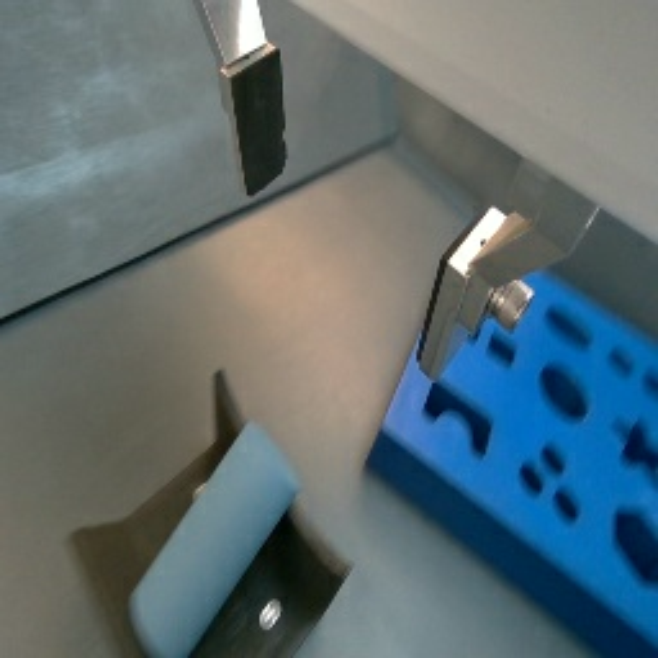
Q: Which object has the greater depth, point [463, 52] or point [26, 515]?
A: point [26, 515]
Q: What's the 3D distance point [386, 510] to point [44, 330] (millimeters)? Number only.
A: 297
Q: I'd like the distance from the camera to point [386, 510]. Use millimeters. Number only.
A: 309
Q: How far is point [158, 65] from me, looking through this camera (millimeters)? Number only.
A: 389
